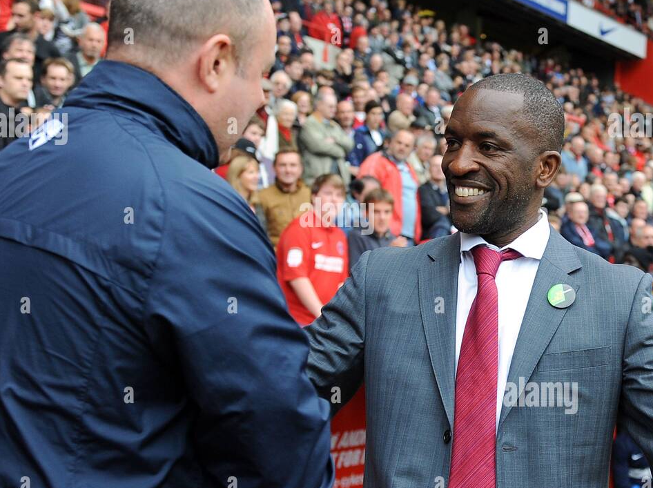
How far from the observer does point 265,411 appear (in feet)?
4.01

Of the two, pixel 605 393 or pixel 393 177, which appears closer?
pixel 605 393

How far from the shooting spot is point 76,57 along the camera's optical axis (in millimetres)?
7307

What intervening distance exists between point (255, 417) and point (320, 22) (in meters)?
13.1

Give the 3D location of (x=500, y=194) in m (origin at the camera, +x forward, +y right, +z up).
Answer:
(1.95, 0.39, 0.11)

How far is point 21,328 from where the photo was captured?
1.20 m

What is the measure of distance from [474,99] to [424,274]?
42 cm

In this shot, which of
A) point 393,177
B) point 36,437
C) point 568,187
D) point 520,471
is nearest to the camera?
point 36,437

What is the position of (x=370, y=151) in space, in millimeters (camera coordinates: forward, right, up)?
(9047, 456, 961)

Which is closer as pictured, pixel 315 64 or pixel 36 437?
pixel 36 437

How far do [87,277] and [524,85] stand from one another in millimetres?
1179

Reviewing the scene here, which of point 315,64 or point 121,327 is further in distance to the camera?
point 315,64

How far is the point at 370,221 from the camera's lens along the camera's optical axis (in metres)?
6.68

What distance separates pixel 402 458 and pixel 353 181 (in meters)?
5.49

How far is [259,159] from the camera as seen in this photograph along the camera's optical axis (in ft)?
24.9

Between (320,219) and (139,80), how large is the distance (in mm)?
4735

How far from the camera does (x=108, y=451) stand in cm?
120

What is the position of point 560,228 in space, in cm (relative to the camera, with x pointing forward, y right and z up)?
(919, 248, 17)

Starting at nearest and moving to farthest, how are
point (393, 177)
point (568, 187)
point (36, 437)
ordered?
1. point (36, 437)
2. point (393, 177)
3. point (568, 187)

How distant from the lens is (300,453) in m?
1.26

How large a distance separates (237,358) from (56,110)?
0.51m

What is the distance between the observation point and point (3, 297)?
1.21 m

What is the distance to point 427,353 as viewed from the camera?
6.20 ft
